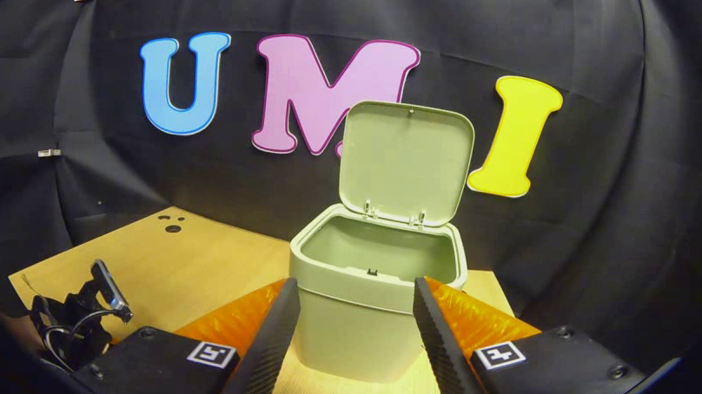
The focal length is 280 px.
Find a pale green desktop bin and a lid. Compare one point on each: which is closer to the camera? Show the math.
Pale green desktop bin: at (381, 239), depth ≈ 46.2 cm
Lid: at (405, 140), depth ≈ 40.1 cm
Compare the depths: 40.1 < 46.2
Closer: lid
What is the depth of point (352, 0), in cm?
49.7
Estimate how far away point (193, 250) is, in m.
0.618
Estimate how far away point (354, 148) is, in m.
0.424
